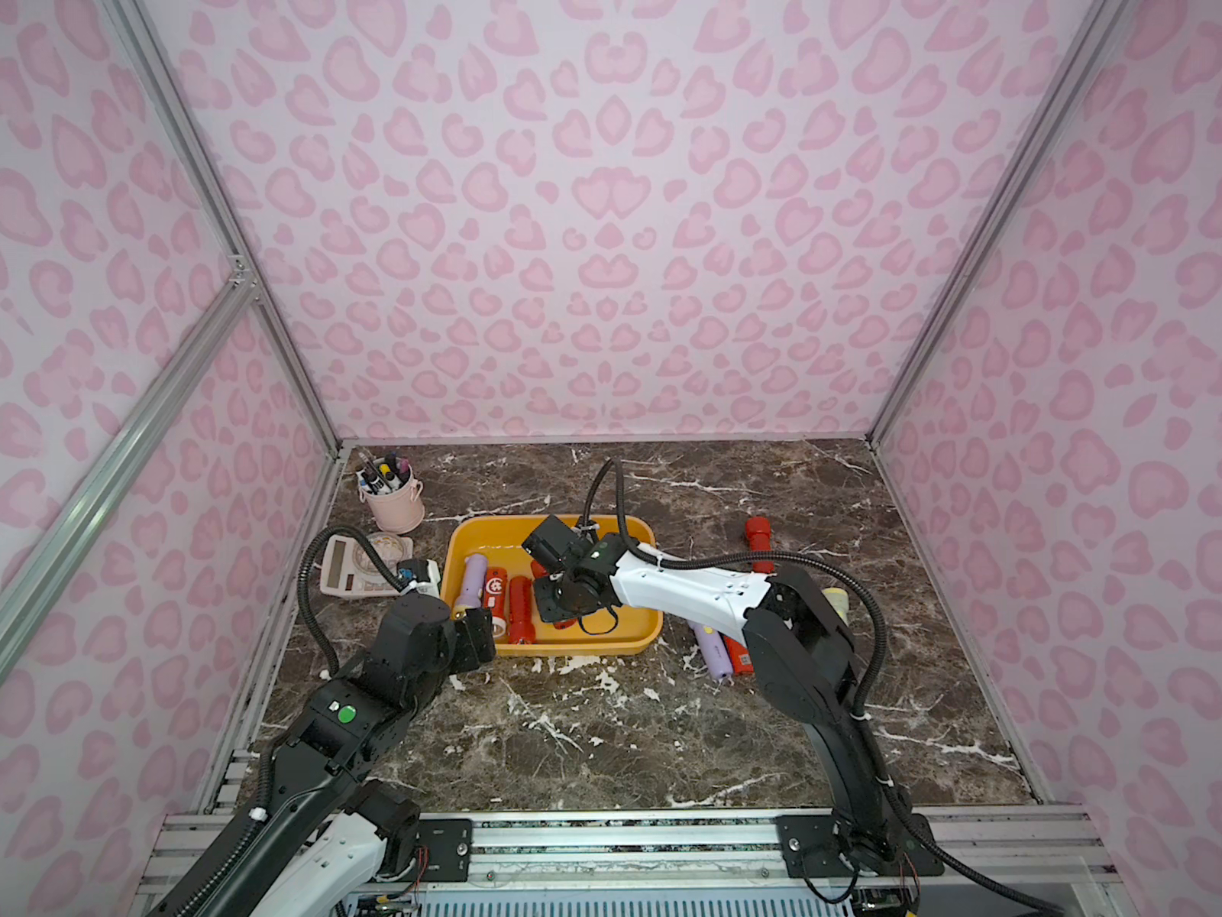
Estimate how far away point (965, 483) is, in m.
1.018
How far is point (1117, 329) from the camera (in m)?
0.728
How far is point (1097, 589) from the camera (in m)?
0.757
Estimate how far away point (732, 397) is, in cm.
119.2
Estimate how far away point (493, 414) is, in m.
1.221
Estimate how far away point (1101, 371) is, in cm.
74.6
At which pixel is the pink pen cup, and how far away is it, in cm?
(399, 511), 107.1 cm
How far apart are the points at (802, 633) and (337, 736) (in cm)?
44.6
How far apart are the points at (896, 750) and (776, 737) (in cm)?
17.0
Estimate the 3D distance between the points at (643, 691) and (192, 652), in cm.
67.5
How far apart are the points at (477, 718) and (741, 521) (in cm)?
58.2
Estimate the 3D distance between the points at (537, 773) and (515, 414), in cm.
70.1
